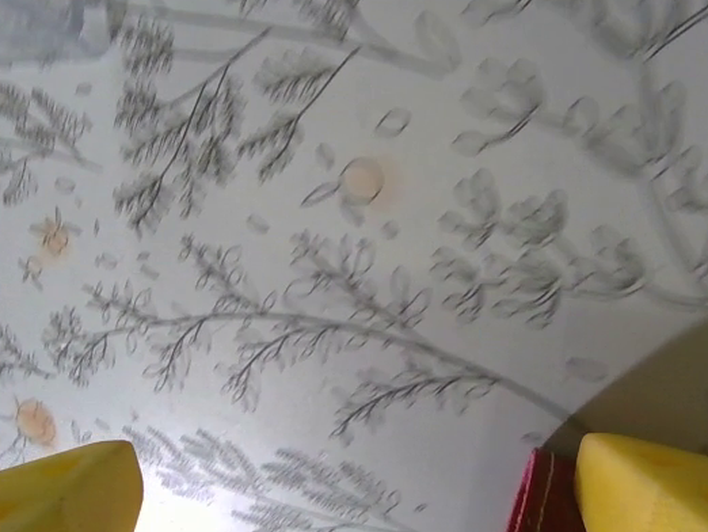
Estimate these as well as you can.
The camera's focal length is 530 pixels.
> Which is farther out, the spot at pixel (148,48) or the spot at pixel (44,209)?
In terms of distance to the camera, between the spot at pixel (148,48) and the spot at pixel (44,209) the larger belongs to the spot at pixel (44,209).
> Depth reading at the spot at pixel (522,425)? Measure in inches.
As far as I can tell, the spot at pixel (522,425) is 4.4 in from the camera.
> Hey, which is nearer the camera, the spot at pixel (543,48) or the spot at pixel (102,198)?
The spot at pixel (543,48) and the spot at pixel (102,198) differ in depth, and the closer of them is the spot at pixel (543,48).
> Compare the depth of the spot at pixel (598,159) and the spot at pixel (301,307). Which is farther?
Of the spot at pixel (598,159) and the spot at pixel (301,307), the camera is farther from the spot at pixel (301,307).
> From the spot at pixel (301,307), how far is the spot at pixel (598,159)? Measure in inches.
As the crow flies, the spot at pixel (301,307) to the spot at pixel (598,159) is 2.8 in.
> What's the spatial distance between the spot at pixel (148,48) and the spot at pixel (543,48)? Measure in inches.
From the spot at pixel (148,48) to the spot at pixel (543,48) it is 3.4 in.
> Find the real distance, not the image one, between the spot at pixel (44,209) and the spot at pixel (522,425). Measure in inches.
The 3D distance between the spot at pixel (44,209) and the spot at pixel (522,425) comes to 5.5 in.
